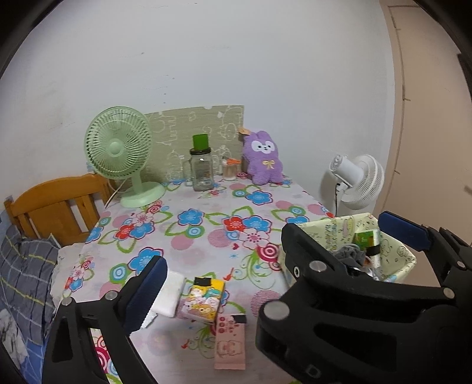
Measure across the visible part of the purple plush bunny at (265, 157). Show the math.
Physical size ~ 11.9 cm
Endpoints: (248, 162), (278, 154)
Size in the image = sqrt((278 - 248)**2 + (162 - 154)**2) = 31 px
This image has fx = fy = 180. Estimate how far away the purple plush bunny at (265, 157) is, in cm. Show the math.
Depth = focal length * physical size / size in the image = 180 * 11.9 / 31 = 69.1 cm
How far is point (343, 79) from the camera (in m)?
0.646
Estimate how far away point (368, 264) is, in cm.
25.6
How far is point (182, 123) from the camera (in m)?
0.619
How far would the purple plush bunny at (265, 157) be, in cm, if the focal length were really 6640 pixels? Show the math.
Depth = focal length * physical size / size in the image = 6640 * 11.9 / 31 = 2548.9 cm
